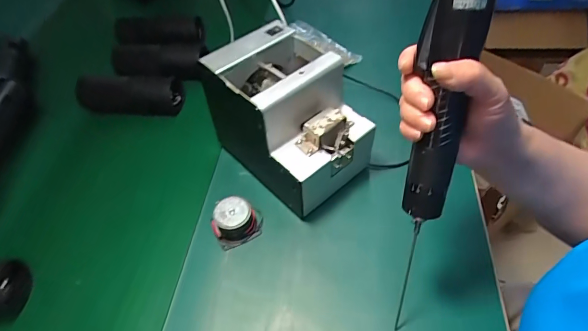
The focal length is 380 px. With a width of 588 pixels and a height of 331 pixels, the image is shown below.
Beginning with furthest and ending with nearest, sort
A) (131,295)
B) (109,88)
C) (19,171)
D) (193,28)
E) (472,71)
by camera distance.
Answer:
1. (193,28)
2. (109,88)
3. (19,171)
4. (131,295)
5. (472,71)

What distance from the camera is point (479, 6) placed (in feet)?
0.837

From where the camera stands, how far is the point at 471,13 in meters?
0.258

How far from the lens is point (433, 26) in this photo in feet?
0.894

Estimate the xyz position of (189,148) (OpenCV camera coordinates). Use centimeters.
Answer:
(-15.6, -2.5, 57.0)

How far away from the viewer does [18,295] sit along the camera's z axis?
0.432 meters

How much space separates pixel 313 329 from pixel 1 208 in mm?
440

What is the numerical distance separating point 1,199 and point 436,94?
22.17 inches

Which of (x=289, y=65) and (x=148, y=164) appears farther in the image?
(x=148, y=164)

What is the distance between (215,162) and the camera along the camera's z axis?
57.2 cm

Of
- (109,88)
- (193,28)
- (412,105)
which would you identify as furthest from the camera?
(193,28)

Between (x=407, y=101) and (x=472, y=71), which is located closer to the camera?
(x=472, y=71)

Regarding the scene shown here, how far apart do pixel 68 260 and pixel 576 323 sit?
52.0 cm

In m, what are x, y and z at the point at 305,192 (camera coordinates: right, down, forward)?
(0.013, 0.030, 0.435)

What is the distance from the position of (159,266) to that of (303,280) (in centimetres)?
22.5

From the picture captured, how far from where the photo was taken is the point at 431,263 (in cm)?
42.3

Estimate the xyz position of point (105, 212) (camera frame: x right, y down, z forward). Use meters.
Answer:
(-0.268, 0.067, 0.542)

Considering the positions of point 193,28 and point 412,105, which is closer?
point 412,105

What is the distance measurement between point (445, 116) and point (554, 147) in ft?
0.361

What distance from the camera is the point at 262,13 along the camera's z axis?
0.639m

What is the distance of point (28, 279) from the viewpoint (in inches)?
17.50

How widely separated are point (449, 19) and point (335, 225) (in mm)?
285

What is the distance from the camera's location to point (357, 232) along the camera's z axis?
48.1 cm
